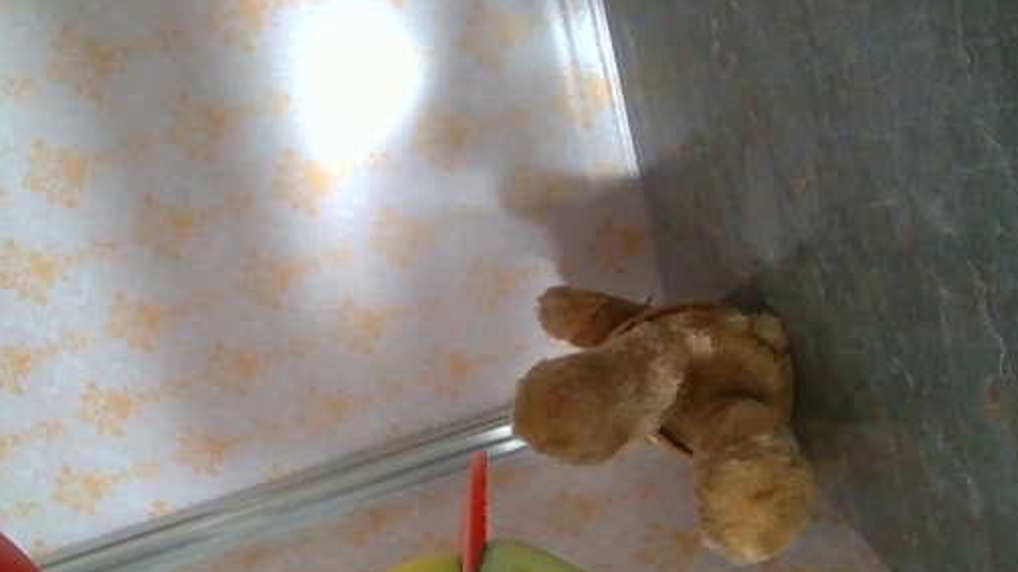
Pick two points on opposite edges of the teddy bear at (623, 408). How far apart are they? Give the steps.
True size ≈ 14.8 cm
Endpoints: (518, 385), (798, 447)
Size in pixels = √((798 - 518)² + (447 - 385)²) = 287 px
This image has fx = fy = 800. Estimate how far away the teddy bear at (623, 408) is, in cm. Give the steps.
Distance from the camera = focal length · true size / size in pixels = 800 · 14.8 / 287 = 41.3 cm
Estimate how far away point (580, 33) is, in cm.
65.3
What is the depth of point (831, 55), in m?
0.336
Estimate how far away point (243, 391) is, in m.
0.741
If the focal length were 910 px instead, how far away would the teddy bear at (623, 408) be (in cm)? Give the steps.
Distance from the camera = focal length · true size / size in pixels = 910 · 14.8 / 287 = 46.9 cm
